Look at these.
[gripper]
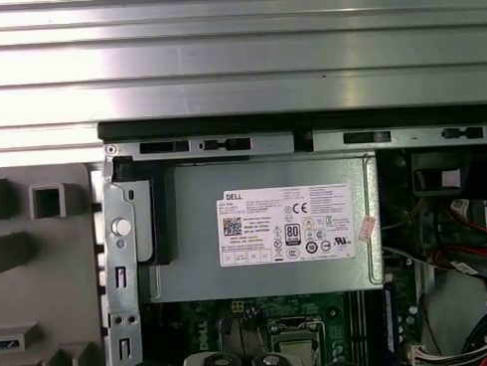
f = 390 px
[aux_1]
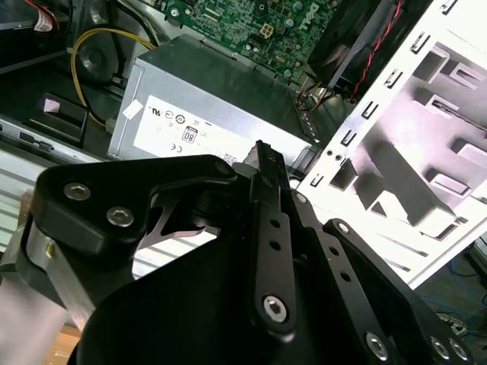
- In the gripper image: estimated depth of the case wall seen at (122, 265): 20.4 cm
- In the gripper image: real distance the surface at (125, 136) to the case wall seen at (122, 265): 6.8 cm
